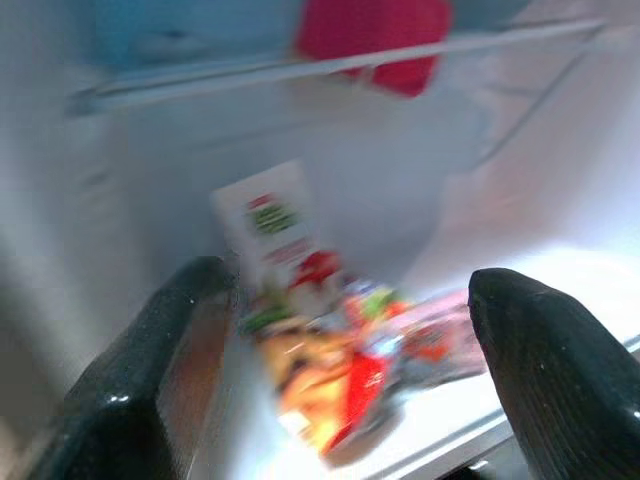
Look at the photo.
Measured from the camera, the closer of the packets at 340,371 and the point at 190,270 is the point at 190,270.
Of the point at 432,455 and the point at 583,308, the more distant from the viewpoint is the point at 432,455.
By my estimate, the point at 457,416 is 24.0 cm from the camera.
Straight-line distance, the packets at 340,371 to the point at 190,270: 16.7 cm.
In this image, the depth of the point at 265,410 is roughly 25.2 cm.
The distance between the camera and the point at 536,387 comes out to 7.0 cm.
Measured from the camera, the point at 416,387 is 25.4 cm away.
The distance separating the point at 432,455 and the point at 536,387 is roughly 18.9 cm.
